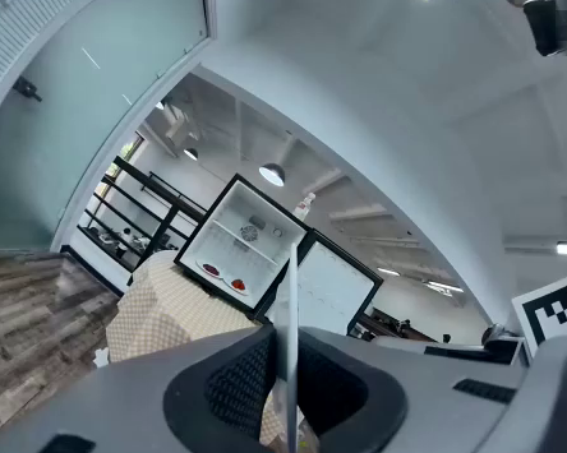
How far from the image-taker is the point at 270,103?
1.618 m

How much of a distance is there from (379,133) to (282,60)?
51.19 inches

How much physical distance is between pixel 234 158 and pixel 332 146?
3528 millimetres

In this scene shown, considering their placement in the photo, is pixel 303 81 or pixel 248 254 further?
pixel 303 81

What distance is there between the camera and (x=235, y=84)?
1.556 metres

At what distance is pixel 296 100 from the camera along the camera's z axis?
5.524 feet

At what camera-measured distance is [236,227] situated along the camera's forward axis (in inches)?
38.63

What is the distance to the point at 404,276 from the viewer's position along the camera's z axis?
14.756ft

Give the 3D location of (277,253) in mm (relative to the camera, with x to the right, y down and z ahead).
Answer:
(-29, 139, 983)

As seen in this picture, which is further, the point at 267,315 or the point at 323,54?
the point at 323,54

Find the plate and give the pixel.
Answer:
(286, 320)

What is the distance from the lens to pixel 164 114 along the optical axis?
12.119ft

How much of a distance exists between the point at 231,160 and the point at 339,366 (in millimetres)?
5095

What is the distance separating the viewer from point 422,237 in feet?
6.749

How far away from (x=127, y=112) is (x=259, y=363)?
1916 mm

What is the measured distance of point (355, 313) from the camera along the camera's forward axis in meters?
0.782

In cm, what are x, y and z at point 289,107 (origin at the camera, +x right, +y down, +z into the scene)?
(6.0, -112.6, 166.0)

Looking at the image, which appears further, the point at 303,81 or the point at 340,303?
the point at 303,81
